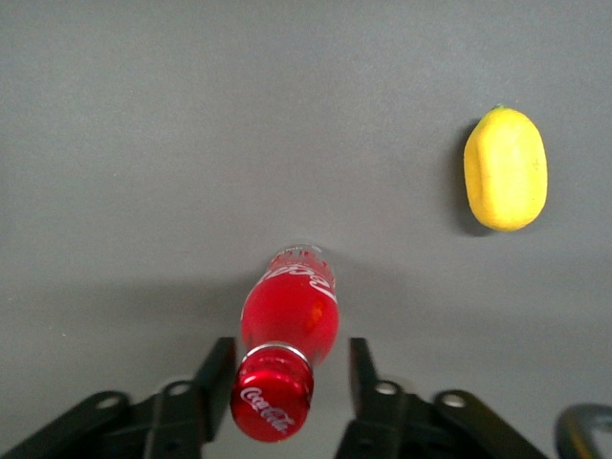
the red cap @ (273, 386) span across ... 2.6 cm
